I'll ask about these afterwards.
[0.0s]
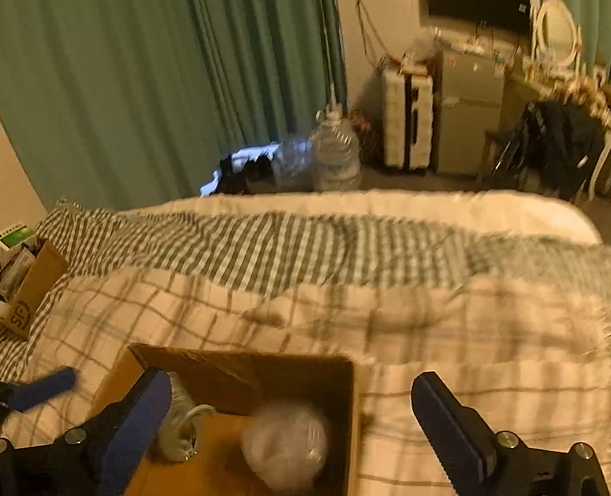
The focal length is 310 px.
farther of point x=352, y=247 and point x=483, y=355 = point x=352, y=247
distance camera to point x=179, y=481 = 226 mm
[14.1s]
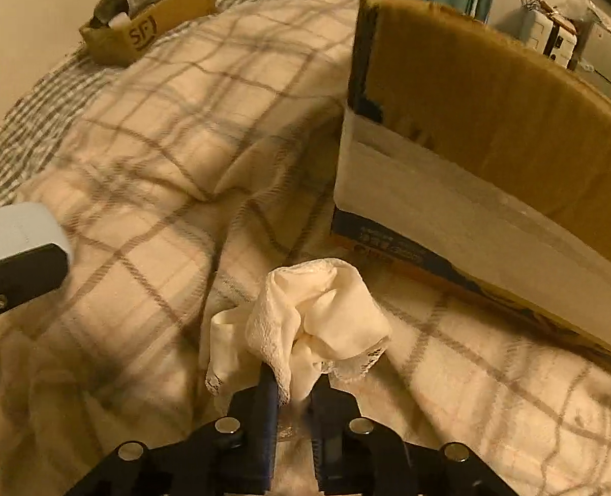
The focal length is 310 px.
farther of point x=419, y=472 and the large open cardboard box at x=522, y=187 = the large open cardboard box at x=522, y=187
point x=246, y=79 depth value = 224 mm
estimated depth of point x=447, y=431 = 108 mm
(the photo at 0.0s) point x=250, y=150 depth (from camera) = 2305 mm
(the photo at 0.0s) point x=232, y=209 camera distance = 683 mm
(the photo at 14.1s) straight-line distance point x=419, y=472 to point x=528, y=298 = 95 mm
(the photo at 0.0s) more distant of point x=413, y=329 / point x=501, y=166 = point x=501, y=166
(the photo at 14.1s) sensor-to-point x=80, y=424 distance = 103 mm
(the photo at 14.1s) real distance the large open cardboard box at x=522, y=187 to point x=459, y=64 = 45 mm
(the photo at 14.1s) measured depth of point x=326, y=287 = 121 mm
